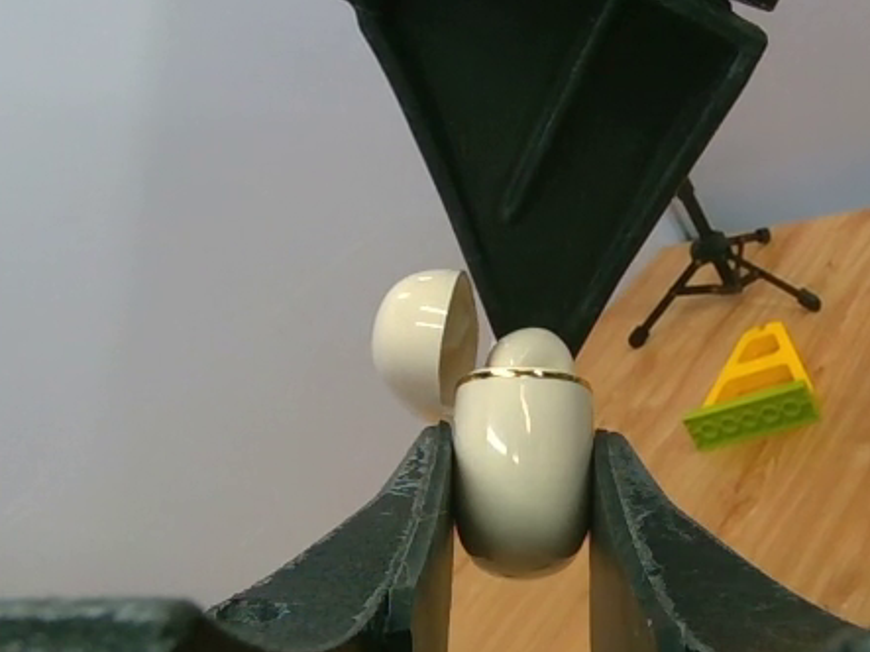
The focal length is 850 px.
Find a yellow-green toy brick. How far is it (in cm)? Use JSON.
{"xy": [778, 409], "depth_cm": 61.8}
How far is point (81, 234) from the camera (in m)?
0.637
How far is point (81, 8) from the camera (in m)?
0.645
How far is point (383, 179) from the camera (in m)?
0.807
